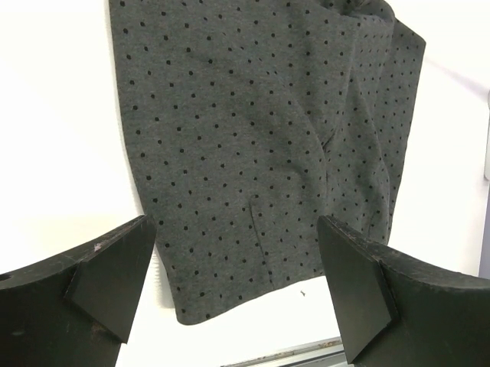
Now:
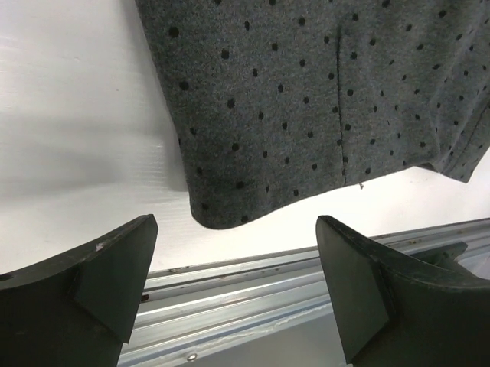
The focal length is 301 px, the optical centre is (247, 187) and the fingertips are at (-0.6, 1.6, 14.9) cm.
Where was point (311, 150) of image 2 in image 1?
[247, 270]
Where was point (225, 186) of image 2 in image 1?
[193, 296]
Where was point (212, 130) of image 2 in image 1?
[183, 265]
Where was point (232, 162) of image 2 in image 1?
[196, 281]
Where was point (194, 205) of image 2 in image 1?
[177, 312]
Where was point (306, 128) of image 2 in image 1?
[241, 257]
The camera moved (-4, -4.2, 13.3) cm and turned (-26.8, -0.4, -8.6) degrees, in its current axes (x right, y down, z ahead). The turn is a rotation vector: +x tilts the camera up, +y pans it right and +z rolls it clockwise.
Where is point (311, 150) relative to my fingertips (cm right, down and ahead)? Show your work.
Match in image 1: (247, 270)
Lens distortion: small
Corrected for the turn = (247, 270) rotated by (26.8, 0.4, 8.6) degrees = (248, 126)
Parallax in x = 248 − 311 = -63 px
Pixels from centre = 248 − 247 = 1 px
Depth = (focal length × move right − pixels from centre × move ahead) ÷ parallax = (301 × (-4) − 1 × 13.3) ÷ (-63) = (-1204 − 13.3) ÷ (-63) = -1217.3 ÷ (-63) = 19.3 cm
Right of the camera = (x − centre x) × depth ÷ focal length = (311 − 247) × 19.3 ÷ 301 = 4.1 cm
Down from the camera = (y − centre y) × depth ÷ focal length = (150 − 187) × 19.3 ÷ 301 = -2.4 cm
Offset = (right, down, depth) − fingertips = (4.1, -2.4, 19.3) − (-0.6, 1.6, 14.9) = (4.7, -4.0, 4.4) cm
Is that point where the fingertips would close? no
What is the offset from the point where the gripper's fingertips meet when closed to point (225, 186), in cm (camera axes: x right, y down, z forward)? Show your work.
Match in image 1: (193, 296)
Lens distortion: small
Corrected for the turn = (193, 296) rotated by (26.8, 0.4, 8.6) degrees = (193, 142)
Parallax in y = 142 − 186 = -44 px
Pixels from centre = 142 − 187 = -45 px
Depth = (focal length × move down − pixels from centre × move ahead) ÷ parallax = (301 × (-4.2) − (-45) × 13.3) ÷ (-44) = (-1264.2 − (-598.5)) ÷ (-44) = -665.7 ÷ (-44) = 15.1 cm
Right of the camera = (x − centre x) × depth ÷ focal length = (225 − 247) × 15.1 ÷ 301 = -1.1 cm
Down from the camera = (y − centre y) × depth ÷ focal length = (186 − 187) × 15.1 ÷ 301 = -0.1 cm
Offset = (right, down, depth) − fingertips = (-1.1, -0.1, 15.1) − (-0.6, 1.6, 14.9) = (-0.5, -1.7, 0.2) cm
Is that point where the fingertips would close? maybe
